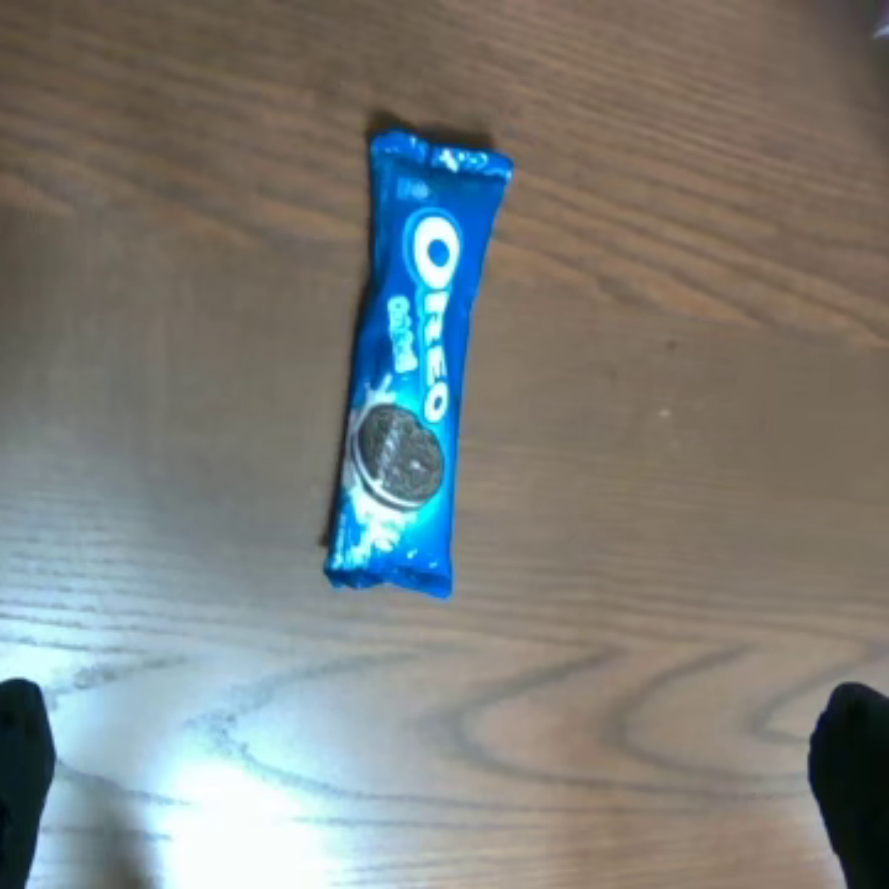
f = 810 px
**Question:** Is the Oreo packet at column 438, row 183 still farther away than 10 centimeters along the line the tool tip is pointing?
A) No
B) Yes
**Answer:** B

